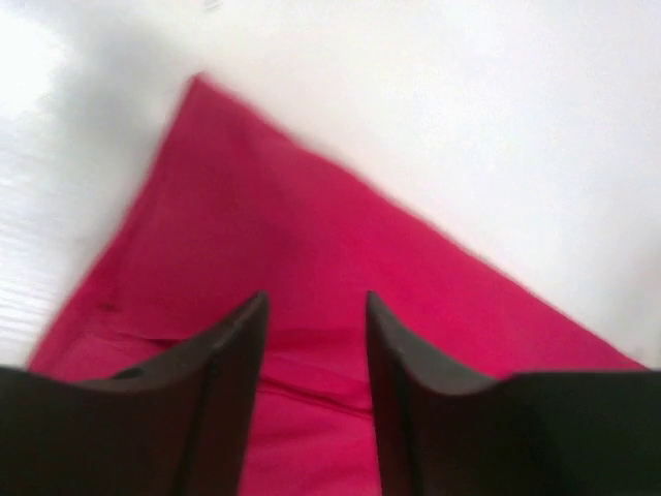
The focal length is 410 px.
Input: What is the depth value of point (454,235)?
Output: 28.4 cm
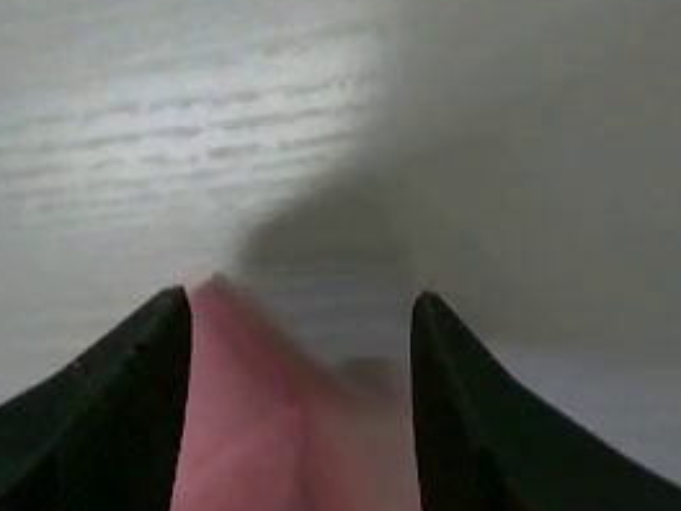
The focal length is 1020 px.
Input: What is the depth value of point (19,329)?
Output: 17.3 cm
